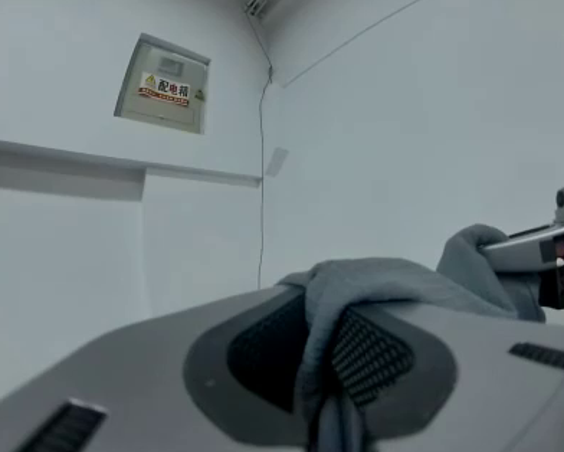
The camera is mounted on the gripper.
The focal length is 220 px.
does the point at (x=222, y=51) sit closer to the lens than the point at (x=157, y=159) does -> No.
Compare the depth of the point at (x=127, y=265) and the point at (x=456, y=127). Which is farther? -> point at (x=127, y=265)
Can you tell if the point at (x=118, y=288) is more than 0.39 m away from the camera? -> Yes.
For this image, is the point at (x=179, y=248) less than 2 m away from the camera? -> Yes.
